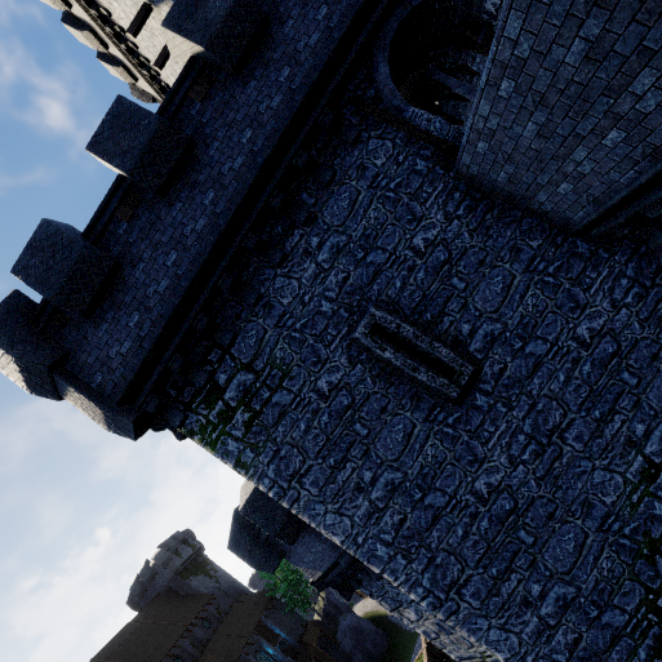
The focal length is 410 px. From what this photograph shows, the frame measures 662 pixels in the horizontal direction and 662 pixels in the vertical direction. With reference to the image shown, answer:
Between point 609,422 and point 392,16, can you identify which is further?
point 392,16

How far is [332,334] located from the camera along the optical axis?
851 cm

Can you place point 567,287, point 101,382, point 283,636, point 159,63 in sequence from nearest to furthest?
1. point 567,287
2. point 101,382
3. point 159,63
4. point 283,636

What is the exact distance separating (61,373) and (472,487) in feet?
28.4

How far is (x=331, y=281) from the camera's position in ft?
28.2

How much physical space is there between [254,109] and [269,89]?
497 mm

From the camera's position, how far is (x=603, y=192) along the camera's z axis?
20.6 ft

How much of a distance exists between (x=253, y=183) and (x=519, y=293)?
576cm

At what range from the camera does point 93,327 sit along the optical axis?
8.81m

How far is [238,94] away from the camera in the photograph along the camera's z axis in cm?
874

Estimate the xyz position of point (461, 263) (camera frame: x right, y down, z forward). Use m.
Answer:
(2.61, -1.34, 8.23)

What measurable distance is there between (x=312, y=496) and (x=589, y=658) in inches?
223

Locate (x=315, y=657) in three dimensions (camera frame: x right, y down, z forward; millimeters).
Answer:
(-1657, 35742, 45298)

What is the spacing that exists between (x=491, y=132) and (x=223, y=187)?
521 cm

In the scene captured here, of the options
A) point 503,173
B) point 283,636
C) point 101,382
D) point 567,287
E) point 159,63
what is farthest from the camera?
point 283,636

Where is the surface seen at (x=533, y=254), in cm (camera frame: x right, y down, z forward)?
(397, -149, 803)

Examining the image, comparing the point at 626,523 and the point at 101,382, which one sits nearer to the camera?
the point at 626,523

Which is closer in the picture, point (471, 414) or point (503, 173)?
point (503, 173)

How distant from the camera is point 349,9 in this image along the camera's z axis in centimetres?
851

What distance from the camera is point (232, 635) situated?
4289 cm

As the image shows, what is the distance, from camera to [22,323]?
8.99 metres

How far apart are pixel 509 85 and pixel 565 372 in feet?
16.8

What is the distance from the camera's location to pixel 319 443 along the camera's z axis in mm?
8373
